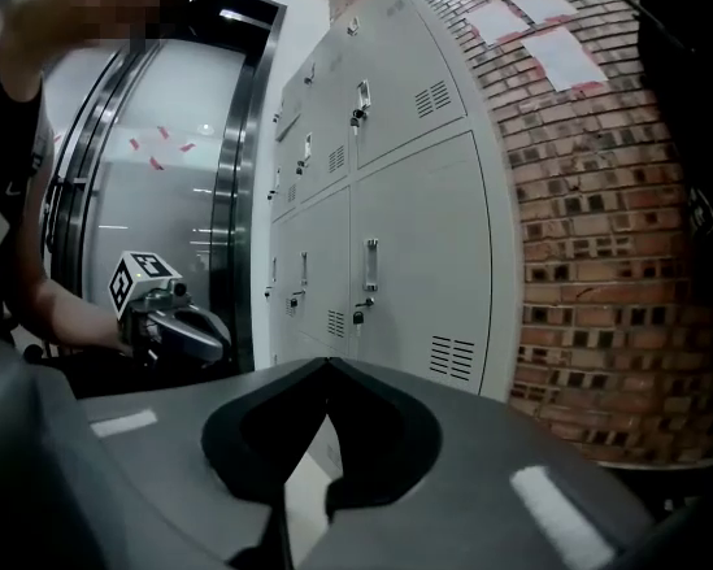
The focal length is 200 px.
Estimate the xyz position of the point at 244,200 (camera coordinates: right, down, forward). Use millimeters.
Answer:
(-526, -400, 790)

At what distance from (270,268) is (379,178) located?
66.6 centimetres

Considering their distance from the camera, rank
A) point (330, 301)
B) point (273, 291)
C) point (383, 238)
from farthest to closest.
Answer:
point (273, 291) > point (330, 301) > point (383, 238)

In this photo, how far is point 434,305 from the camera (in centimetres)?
31.9

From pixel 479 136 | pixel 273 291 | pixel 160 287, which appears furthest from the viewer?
pixel 273 291

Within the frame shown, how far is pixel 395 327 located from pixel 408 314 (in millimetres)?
40

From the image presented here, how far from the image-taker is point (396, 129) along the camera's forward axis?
0.340m

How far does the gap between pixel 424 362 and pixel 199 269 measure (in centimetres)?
106.3

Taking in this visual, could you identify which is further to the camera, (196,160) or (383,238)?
(196,160)

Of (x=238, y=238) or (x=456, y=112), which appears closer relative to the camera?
(x=456, y=112)

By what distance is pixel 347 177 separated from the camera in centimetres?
46.1

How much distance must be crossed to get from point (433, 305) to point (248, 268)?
2.616ft

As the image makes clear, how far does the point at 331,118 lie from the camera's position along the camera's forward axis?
0.500 meters

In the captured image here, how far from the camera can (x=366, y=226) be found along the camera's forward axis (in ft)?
1.381

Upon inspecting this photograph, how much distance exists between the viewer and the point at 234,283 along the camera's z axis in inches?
30.75

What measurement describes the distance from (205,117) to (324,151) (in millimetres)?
1032

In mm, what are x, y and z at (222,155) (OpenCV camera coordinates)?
(-763, -753, 839)

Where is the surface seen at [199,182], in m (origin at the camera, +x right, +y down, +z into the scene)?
(-0.848, -0.555, 0.784)

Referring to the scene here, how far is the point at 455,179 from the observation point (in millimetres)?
275

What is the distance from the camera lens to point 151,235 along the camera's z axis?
650mm

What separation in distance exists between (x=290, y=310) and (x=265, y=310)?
0.231 meters

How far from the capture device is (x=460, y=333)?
0.944 feet

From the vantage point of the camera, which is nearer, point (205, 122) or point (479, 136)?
point (479, 136)
